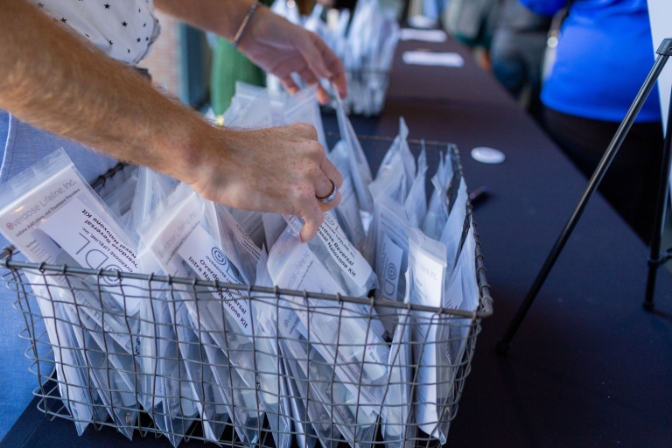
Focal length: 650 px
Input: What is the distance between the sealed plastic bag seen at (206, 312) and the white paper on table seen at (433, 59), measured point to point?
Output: Close to 144.0 cm.
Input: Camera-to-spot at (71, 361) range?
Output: The spot at (71, 361) sits about 45.9 cm away.
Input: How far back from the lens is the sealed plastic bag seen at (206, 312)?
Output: Approximately 43.6 cm.
